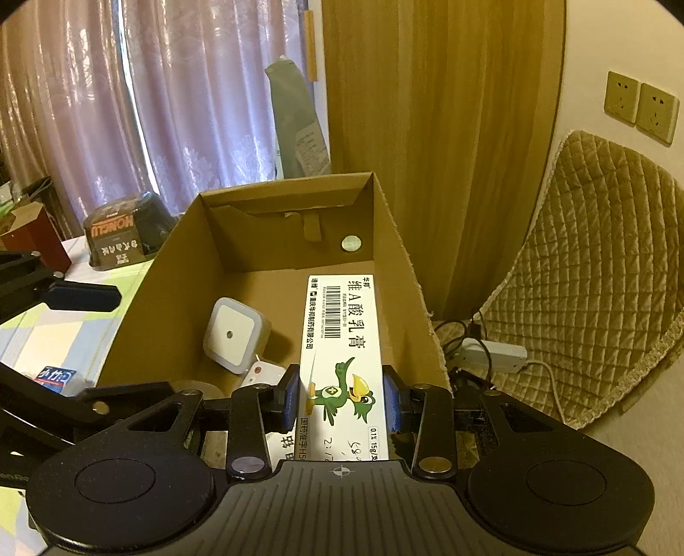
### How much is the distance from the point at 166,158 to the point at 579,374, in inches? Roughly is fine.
Close to 65in.

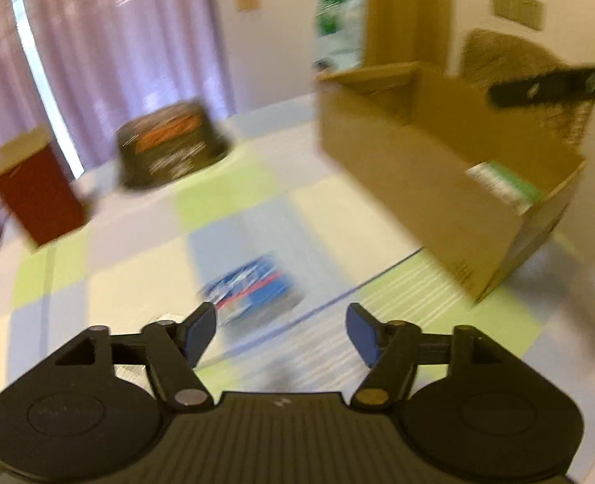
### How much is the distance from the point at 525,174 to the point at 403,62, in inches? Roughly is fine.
Close to 22in.

